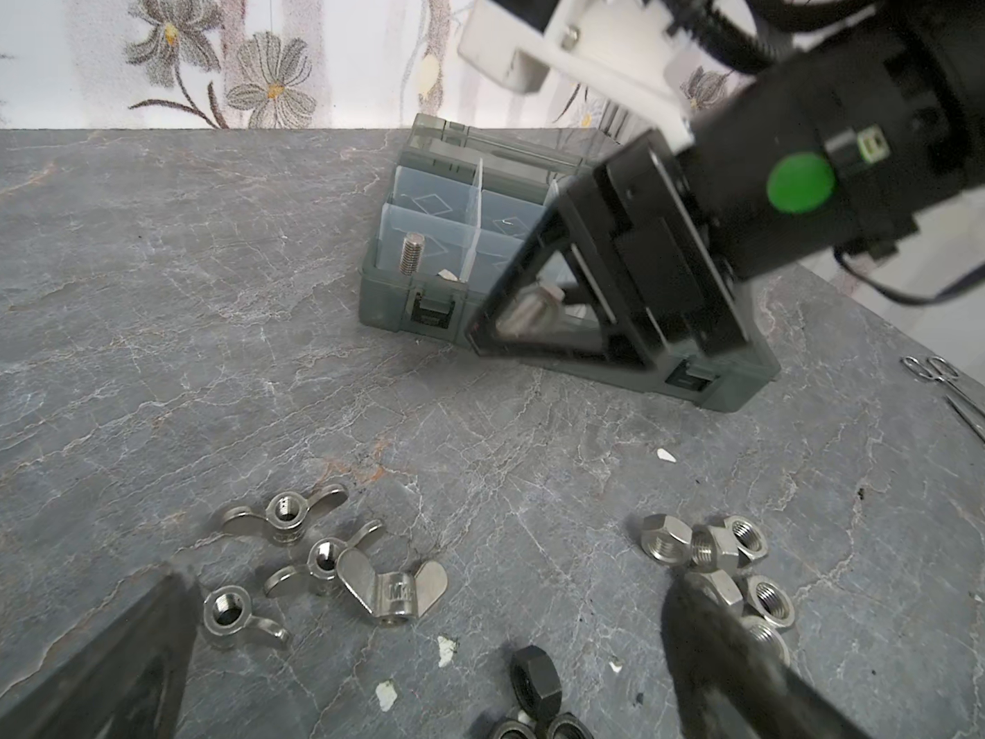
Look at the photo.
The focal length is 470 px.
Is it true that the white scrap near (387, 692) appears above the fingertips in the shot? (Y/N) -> N.
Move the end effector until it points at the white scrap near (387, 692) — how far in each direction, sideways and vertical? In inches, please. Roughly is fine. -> left by 1, down by 5
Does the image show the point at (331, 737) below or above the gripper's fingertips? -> Below.
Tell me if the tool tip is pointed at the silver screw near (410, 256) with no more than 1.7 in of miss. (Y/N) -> Y.
